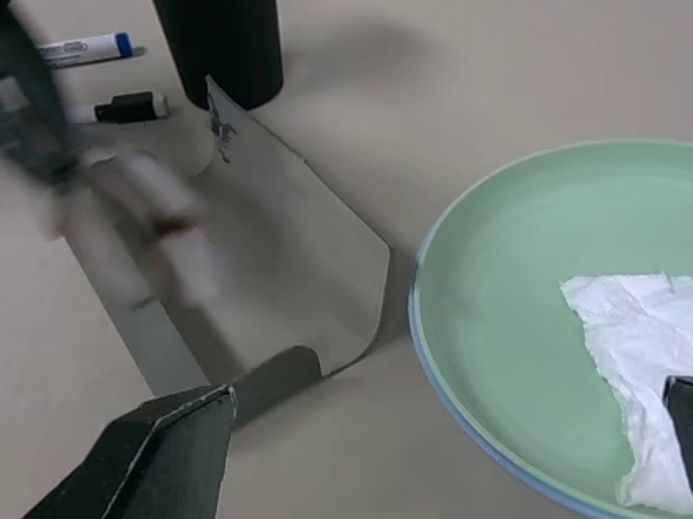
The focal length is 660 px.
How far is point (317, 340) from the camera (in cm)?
28.4
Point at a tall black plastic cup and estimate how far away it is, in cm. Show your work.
Pixel: (211, 12)
Endpoints: (161, 25), (277, 16)
Apparent span = √((277 - 161)² + (25 - 16)²) = 116 px
True span ≈ 6.3 cm
Distance from the camera = focal length × true span / apparent span = 660 × 6.3 / 116 = 35.8 cm
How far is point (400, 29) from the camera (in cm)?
42.9
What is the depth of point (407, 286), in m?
0.299
